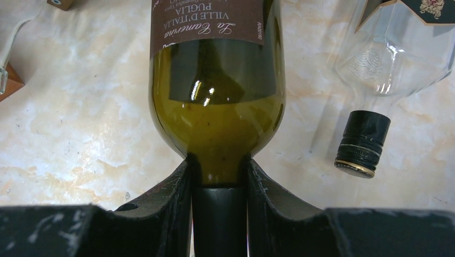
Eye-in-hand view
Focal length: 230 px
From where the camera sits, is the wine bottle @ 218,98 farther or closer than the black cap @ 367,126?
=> closer
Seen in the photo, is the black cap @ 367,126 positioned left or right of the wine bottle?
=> right
